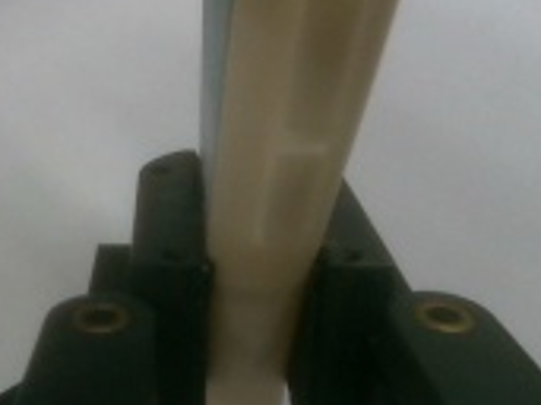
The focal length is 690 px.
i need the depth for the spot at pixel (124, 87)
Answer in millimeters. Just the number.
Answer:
253
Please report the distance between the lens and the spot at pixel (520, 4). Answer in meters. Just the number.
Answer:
0.282
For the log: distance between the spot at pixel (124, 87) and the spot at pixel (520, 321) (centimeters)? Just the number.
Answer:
15.3
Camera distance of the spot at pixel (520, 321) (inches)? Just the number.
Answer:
8.0
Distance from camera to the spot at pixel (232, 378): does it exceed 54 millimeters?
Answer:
yes
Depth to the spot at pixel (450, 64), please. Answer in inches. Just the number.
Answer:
10.3
